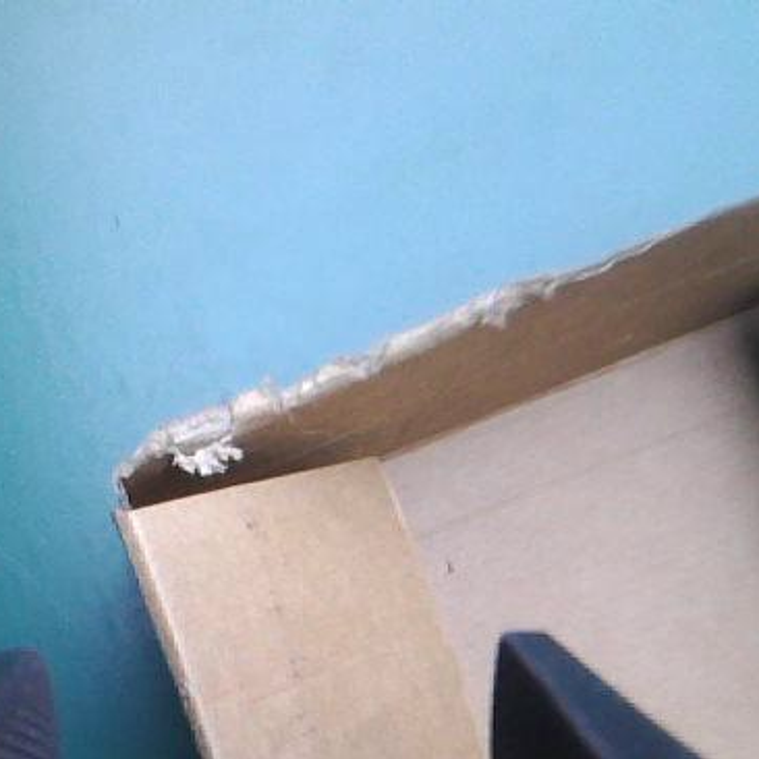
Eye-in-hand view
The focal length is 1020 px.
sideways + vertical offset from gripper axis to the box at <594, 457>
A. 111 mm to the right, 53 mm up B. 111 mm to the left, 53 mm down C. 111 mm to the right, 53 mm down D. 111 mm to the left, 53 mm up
C.

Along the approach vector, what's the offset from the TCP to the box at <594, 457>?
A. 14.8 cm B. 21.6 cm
B.

